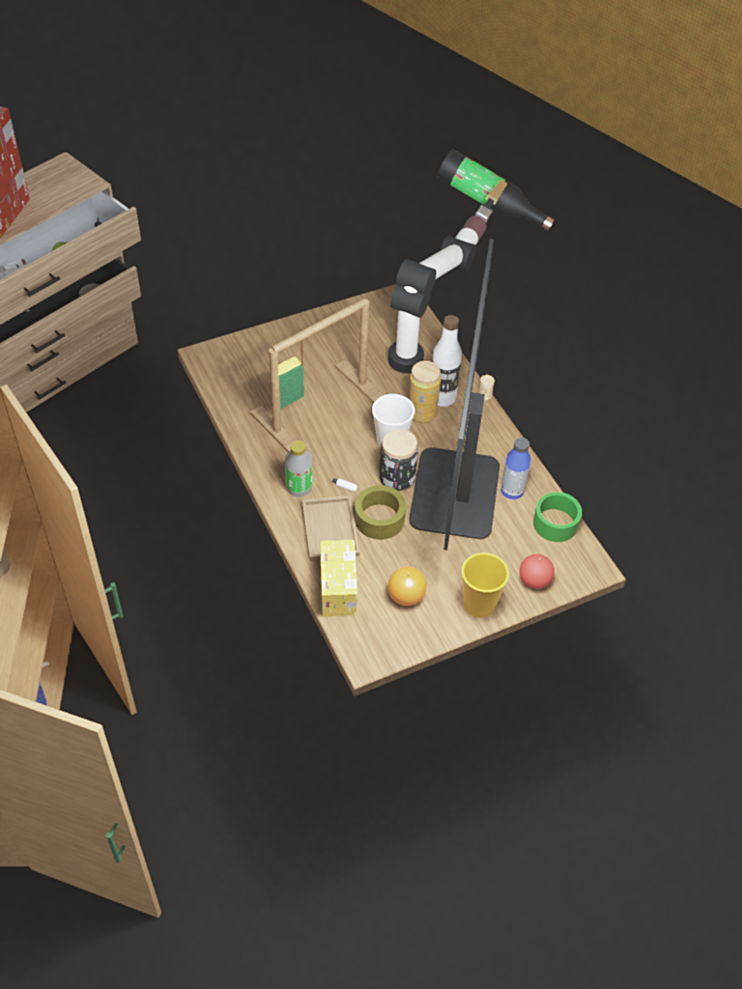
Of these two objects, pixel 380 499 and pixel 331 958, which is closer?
pixel 380 499

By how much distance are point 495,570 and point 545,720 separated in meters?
1.023

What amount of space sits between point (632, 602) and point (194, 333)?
1.706 metres

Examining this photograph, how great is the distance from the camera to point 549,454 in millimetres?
3716

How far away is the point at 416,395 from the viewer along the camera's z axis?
252.0 centimetres

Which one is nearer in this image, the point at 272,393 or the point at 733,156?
the point at 272,393

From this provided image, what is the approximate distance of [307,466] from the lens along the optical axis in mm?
2384

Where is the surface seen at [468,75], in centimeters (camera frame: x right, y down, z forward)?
(41.1, -177.1, 500.6)

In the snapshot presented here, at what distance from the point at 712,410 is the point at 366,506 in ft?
6.025

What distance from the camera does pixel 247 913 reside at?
2804mm

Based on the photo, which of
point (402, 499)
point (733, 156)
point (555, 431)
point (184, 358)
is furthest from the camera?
point (733, 156)

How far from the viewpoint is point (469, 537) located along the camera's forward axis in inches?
94.18

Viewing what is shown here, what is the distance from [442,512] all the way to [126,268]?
67.16 inches

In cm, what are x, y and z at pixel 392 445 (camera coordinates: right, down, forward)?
(4.4, -9.8, 238.7)

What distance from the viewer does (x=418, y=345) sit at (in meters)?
2.683

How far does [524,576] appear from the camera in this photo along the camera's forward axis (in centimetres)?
229.3

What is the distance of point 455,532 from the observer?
2.391m
